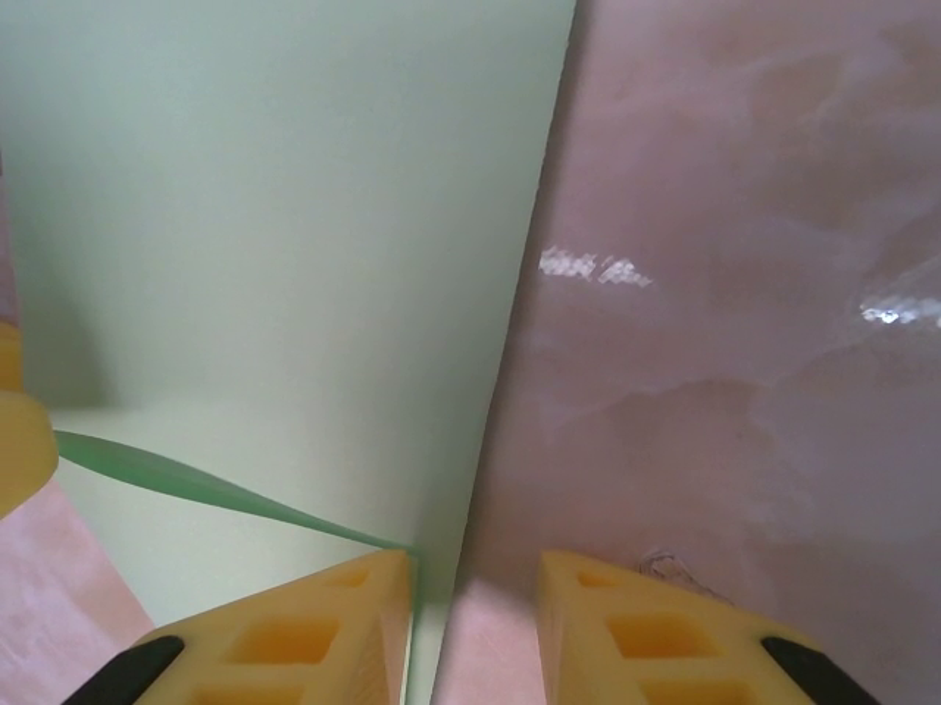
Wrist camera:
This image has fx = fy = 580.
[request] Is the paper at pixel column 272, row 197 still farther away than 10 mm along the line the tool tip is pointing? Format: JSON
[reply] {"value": true}
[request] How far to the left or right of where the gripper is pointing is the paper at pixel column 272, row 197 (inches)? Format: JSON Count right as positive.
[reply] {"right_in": -1.4}
